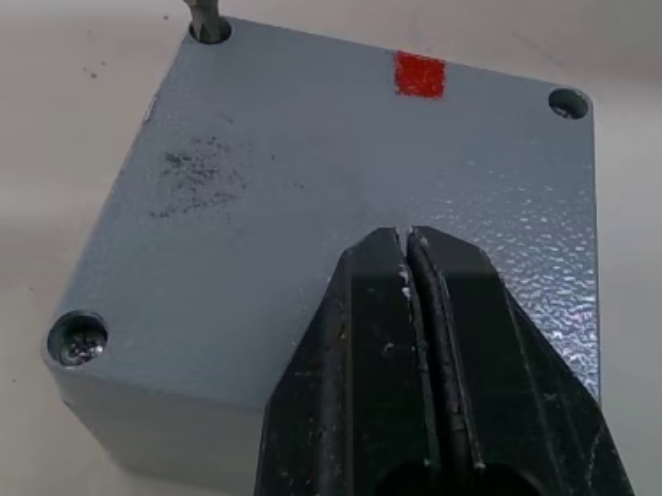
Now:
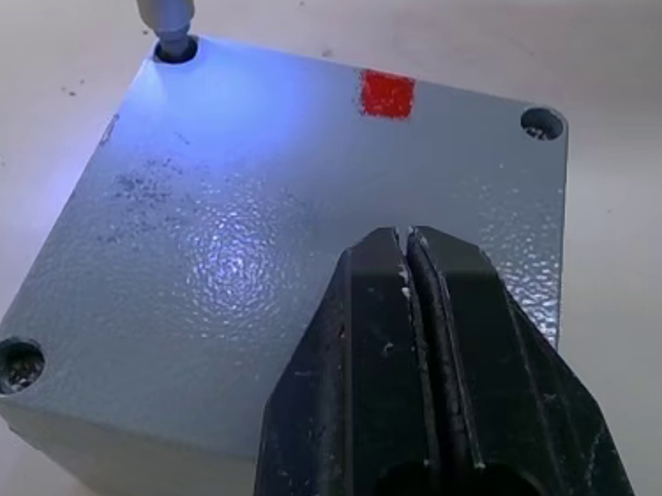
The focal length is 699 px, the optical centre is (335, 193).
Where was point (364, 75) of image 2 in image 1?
[396, 56]
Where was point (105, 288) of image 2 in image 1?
[157, 257]
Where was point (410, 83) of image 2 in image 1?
[440, 65]
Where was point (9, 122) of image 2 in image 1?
[36, 102]
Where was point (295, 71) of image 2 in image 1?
[335, 56]
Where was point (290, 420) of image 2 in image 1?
on the gripper
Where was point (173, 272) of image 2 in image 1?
[223, 243]
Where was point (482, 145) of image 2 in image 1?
[516, 132]
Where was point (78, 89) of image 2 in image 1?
[103, 71]
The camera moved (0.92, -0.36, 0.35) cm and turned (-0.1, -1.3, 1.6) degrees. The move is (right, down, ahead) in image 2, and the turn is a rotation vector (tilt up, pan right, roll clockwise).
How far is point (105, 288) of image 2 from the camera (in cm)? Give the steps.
In image 1: (157, 257)
Lens distortion: small
Without the rotation = (157, 257) rotated by (0.1, 1.3, -1.6) degrees = (176, 260)
Disparity in x = 176 - 105 = 71 px
Pixels from centre = 176 - 335 = -159 px
Depth = (focal length * move right - pixels from centre * move ahead) / disparity = (699 * 0.92 - (-159) * 0.35) / 71 = (643.08 - (-55.65)) / 71 = 698.73 / 71 = 9.8 cm
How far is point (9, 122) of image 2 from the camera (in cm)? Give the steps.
In image 1: (36, 102)
Lens distortion: small
Without the rotation = (36, 102) rotated by (0.1, 1.3, -1.6) degrees = (52, 110)
Disparity in x = 52 - 9 = 43 px
Pixels from centre = 52 - 335 = -283 px
Depth = (focal length * move right - pixels from centre * move ahead) / disparity = (699 * 0.92 - (-283) * 0.35) / 43 = (643.08 - (-99.05)) / 43 = 742.13 / 43 = 17.3 cm
